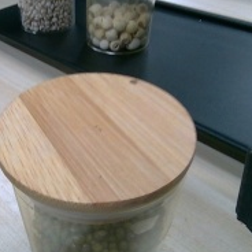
Looking at this photo, is point x=125, y=192 or point x=28, y=36 farther from where the picture was taken?
=> point x=28, y=36
Is it more than 0.7 m from the camera to point x=173, y=26?
=> no
Of point x=163, y=32 and point x=210, y=217, which has the smaller depth?
=> point x=210, y=217
Depth to point x=228, y=228, please.
=> 0.167 m
For this image, determine the depth of point x=166, y=242.
=> 0.154 m
I'm wondering how far point x=210, y=217 is from point x=28, y=36.
=> 0.272 m
